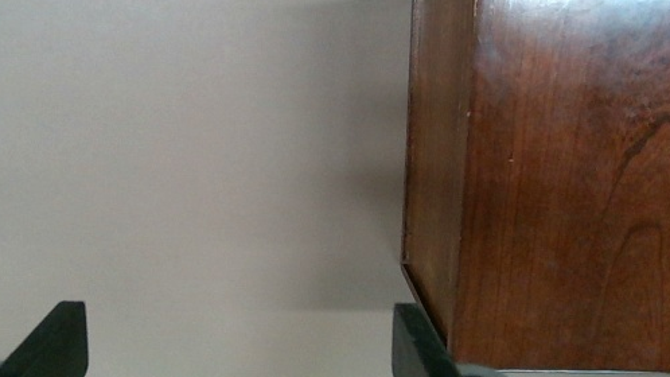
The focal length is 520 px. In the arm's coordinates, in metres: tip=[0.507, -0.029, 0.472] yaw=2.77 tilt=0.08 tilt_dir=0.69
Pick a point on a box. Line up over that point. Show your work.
Box: pixel (564, 168)
Going straight down, the gripper lands at: (278, 123)
Error right in the image: about 0.238 m
Error up in the image: about -0.010 m
Image right, in the arm's axes = (cos(yaw), sin(yaw)) = (cos(2.77), sin(2.77)) = (-0.932, 0.363)
Image up, in the arm's axes = (-sin(yaw), cos(yaw)) = (-0.363, -0.932)
Move = error right * image right + error up * image up = 0.238 * (-0.932, 0.363) + (-0.010) * (-0.363, -0.932) = (-0.218, 0.096) m
New position = tip + move = (0.507, -0.029) + (-0.218, 0.096) = (0.289, 0.067) m
Length of the move = sqrt((-0.218)^2 + 0.096^2) = 0.238 m
Lined up already (within 0.02 m)? 0.238 >= 0.02, so no
